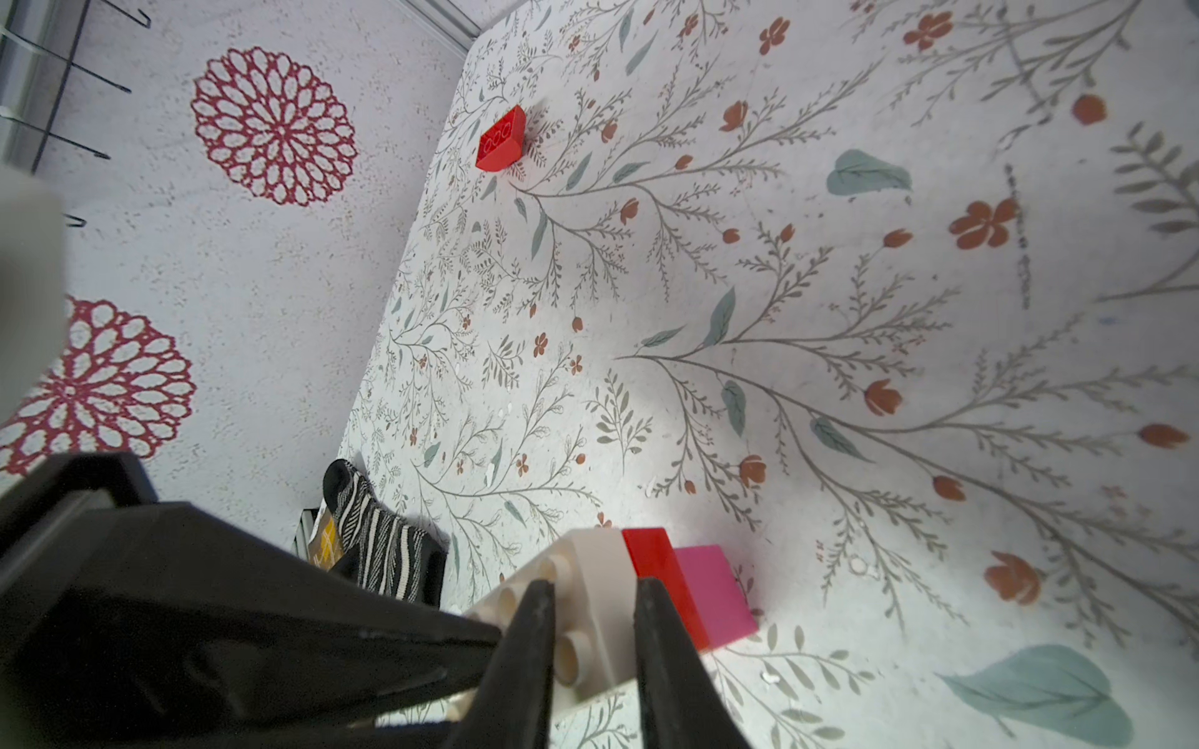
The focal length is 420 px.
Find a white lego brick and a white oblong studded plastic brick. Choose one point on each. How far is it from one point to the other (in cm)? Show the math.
White lego brick: at (584, 563), depth ≈ 10.1 cm
White oblong studded plastic brick: at (572, 648), depth ≈ 8.9 cm
Gap in the image plane ≈ 1.2 cm
Depth gap = 10.1 - 8.9 = 1.2 cm
Total distance = √(gap in the image plane² + depth gap²) = √(1.2² + 1.2²) = 1.7 cm
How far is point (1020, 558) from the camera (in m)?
0.116
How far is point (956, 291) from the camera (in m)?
0.139
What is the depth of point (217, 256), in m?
0.538
